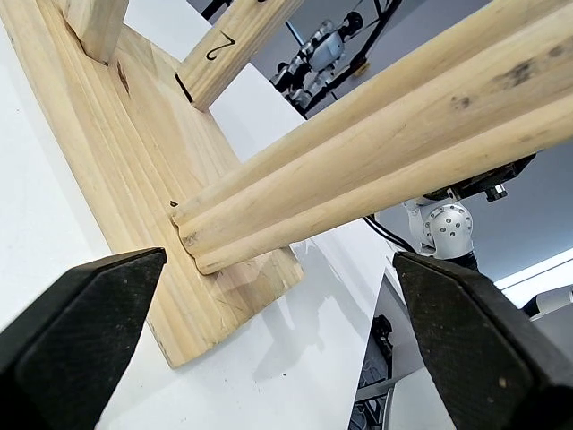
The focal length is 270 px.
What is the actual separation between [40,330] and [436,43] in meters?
0.122

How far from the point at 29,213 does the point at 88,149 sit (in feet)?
0.139

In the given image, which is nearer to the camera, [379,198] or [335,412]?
[379,198]

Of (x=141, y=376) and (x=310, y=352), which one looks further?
(x=310, y=352)

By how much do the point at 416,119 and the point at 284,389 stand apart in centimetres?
16.8

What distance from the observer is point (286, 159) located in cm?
11.2

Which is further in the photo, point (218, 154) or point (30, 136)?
point (218, 154)

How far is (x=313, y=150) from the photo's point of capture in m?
0.105

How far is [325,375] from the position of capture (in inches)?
8.74

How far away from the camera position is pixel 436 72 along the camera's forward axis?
0.264 feet

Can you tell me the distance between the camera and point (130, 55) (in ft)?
0.680

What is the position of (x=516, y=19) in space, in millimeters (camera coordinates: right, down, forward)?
(58, -54, 67)

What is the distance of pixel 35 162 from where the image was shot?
126 mm

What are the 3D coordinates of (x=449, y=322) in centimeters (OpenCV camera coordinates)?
(4.1, 2.2, 6.8)

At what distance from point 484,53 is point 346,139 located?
4.4 cm

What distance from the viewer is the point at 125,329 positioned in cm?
7.6

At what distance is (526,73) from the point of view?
0.238ft

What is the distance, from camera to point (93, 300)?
63mm

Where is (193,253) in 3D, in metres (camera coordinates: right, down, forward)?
(-0.049, 0.010, 0.145)

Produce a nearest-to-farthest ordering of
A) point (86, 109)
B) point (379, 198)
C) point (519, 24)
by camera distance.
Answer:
point (519, 24), point (379, 198), point (86, 109)

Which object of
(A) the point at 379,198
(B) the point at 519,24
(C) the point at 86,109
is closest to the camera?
(B) the point at 519,24

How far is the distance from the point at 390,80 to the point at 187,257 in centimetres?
12.0

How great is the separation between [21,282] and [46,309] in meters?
0.066
